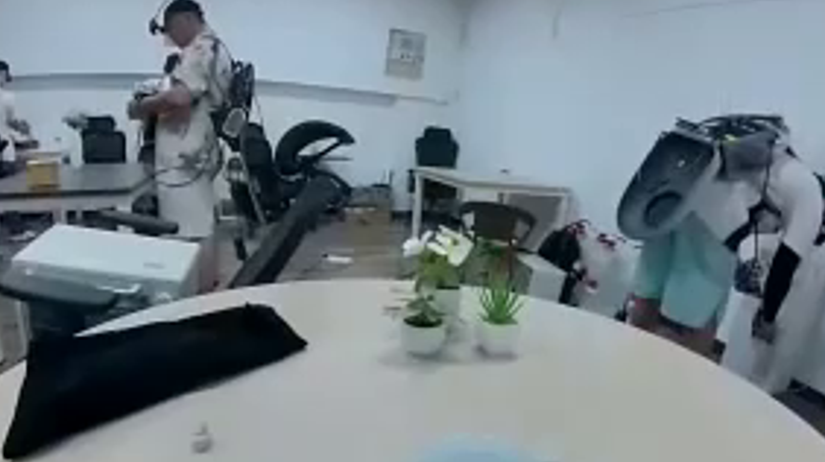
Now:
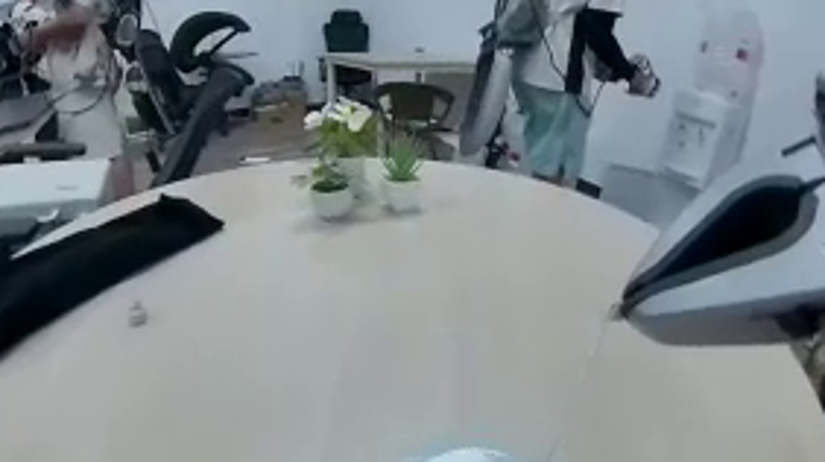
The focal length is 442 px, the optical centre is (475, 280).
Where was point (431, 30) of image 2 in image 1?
[517, 153]
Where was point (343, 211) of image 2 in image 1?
[434, 349]
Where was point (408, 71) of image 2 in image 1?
[492, 191]
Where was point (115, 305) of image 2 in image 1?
[179, 422]
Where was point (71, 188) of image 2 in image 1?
[157, 266]
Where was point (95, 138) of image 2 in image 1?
[188, 217]
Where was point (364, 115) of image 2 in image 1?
[465, 248]
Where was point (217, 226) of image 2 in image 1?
[300, 346]
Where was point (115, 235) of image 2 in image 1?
[192, 335]
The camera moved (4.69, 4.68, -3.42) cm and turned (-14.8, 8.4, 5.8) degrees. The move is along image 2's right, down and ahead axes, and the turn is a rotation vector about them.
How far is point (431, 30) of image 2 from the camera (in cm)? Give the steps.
Match in image 1: (517, 153)
Lens distortion: too large to triangulate
Estimated depth ~ 381.2 cm
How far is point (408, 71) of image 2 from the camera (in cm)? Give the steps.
Match in image 1: (492, 191)
Lens distortion: too large to triangulate
Estimated depth ~ 307.1 cm
